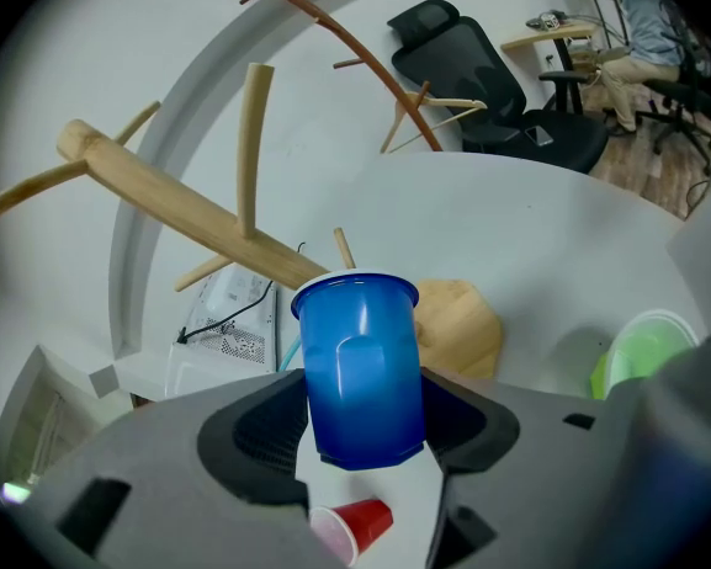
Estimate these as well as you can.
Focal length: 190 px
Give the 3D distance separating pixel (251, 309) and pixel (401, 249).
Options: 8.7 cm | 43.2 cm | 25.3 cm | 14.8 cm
43.2 cm
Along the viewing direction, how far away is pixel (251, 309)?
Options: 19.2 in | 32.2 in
19.2 in
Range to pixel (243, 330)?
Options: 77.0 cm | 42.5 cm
42.5 cm
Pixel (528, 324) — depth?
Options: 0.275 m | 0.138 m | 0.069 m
0.138 m
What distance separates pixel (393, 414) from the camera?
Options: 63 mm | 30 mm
63 mm
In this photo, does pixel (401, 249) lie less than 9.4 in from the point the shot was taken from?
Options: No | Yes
No
